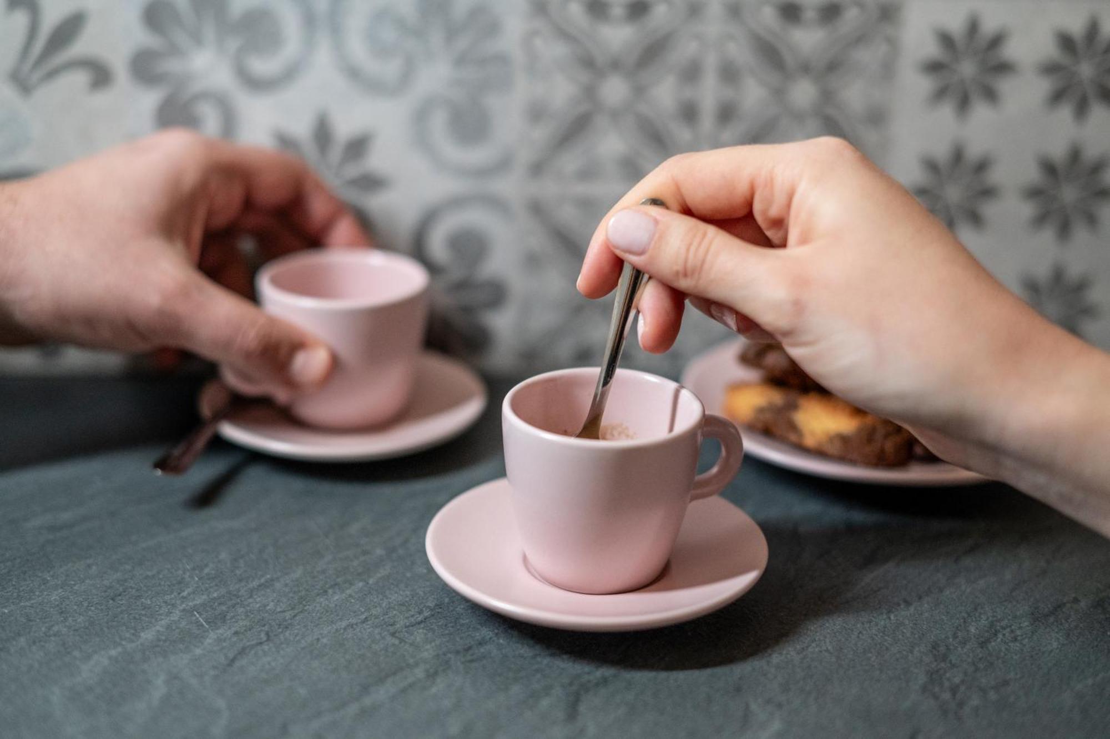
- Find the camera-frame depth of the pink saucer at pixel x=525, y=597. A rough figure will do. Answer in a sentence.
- The distance between the lens and the pink saucer at pixel x=525, y=597 is 20 inches.
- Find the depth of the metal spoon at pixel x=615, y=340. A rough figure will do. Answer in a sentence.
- The distance between the lens and the metal spoon at pixel x=615, y=340 is 21 inches.
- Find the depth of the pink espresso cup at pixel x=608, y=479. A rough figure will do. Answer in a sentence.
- The distance between the lens and the pink espresso cup at pixel x=608, y=479 is 20 inches.
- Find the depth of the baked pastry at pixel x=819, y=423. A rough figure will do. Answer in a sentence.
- The distance between the lens and the baked pastry at pixel x=819, y=423 is 25 inches.
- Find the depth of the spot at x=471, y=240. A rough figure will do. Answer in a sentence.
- The distance between the lens and the spot at x=471, y=240 is 30 inches.
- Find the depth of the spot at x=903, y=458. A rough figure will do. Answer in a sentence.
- The distance between the lens and the spot at x=903, y=458 is 25 inches.
